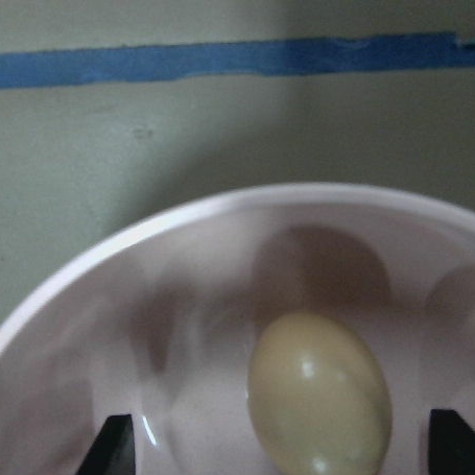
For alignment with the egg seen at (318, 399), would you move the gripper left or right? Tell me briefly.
For alignment with the egg seen at (318, 399), the direction of travel is right.
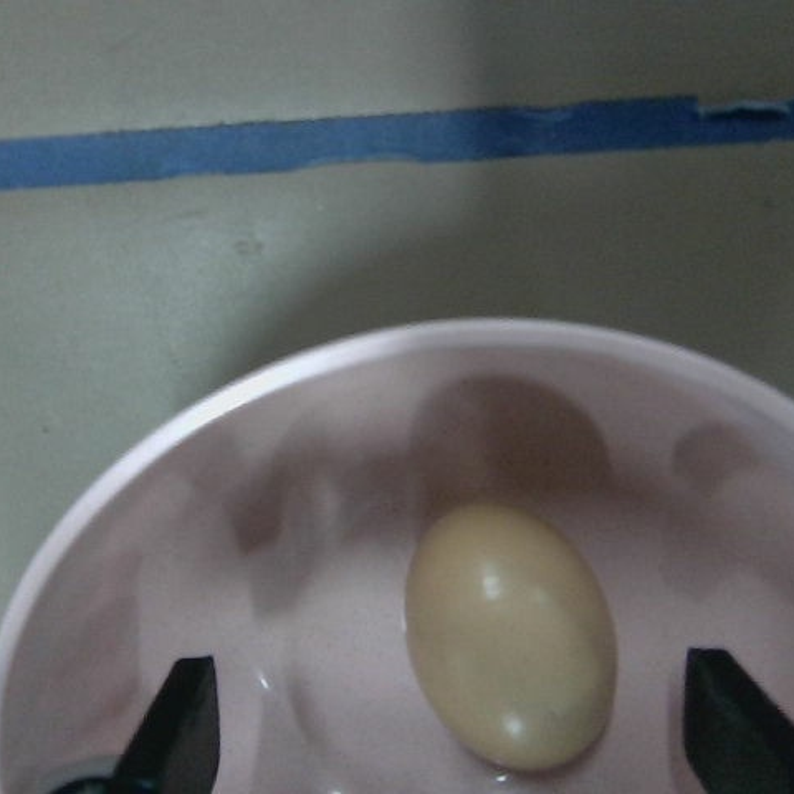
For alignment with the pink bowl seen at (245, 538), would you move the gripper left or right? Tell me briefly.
For alignment with the pink bowl seen at (245, 538), the direction of travel is left.
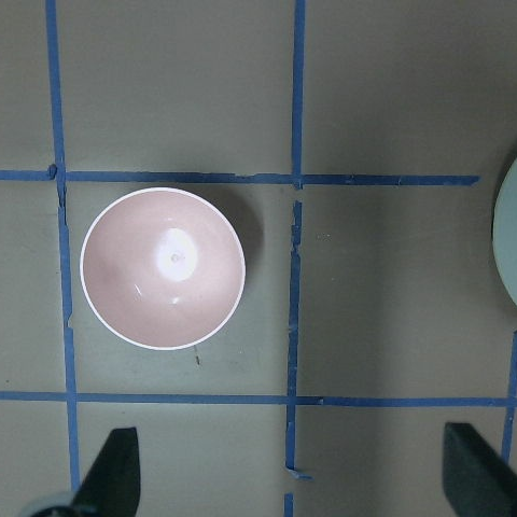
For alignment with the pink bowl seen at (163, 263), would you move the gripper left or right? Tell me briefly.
For alignment with the pink bowl seen at (163, 263), the direction of travel is left.
